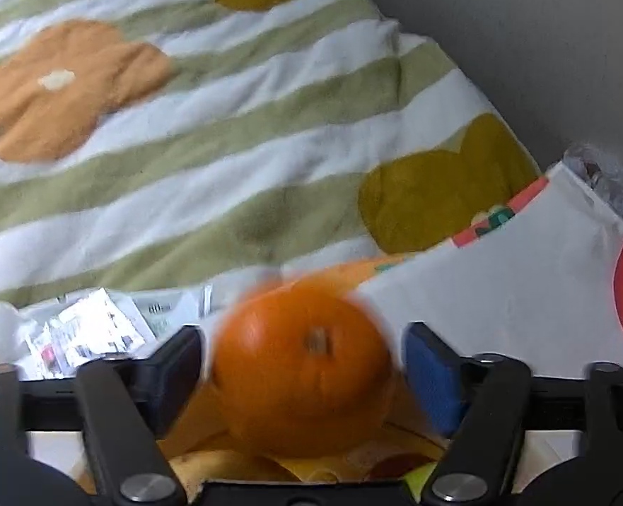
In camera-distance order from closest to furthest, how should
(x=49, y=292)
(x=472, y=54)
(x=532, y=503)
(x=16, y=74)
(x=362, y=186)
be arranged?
(x=532, y=503) → (x=49, y=292) → (x=362, y=186) → (x=16, y=74) → (x=472, y=54)

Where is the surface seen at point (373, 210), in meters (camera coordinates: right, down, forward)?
(0.060, -0.040, 0.503)

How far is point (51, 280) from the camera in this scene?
0.432 m

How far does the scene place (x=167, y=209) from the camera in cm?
49.1

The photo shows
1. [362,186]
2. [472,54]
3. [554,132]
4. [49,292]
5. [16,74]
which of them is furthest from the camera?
[472,54]

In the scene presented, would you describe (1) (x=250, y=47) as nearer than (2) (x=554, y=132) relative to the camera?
Yes

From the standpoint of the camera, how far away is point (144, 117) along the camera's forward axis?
56.2cm

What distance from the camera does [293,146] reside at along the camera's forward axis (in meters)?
0.539

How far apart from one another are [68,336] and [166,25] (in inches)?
19.31

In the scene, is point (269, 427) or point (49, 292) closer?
point (269, 427)

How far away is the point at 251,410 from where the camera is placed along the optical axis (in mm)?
128

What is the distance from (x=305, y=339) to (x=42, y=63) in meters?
0.645

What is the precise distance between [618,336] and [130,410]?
0.246 meters

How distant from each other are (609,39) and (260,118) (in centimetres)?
48.4

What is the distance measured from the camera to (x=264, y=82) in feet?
1.987

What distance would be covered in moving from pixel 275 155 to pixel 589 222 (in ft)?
1.122

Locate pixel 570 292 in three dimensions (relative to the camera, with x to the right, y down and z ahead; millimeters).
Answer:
(135, 23, 252)

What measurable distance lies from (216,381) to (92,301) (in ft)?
0.932

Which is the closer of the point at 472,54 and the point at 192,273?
the point at 192,273

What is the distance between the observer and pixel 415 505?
0.205ft

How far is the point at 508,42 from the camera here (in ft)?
2.432

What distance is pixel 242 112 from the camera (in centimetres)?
57.7

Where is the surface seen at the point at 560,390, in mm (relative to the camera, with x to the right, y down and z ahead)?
(49, 28, 94)
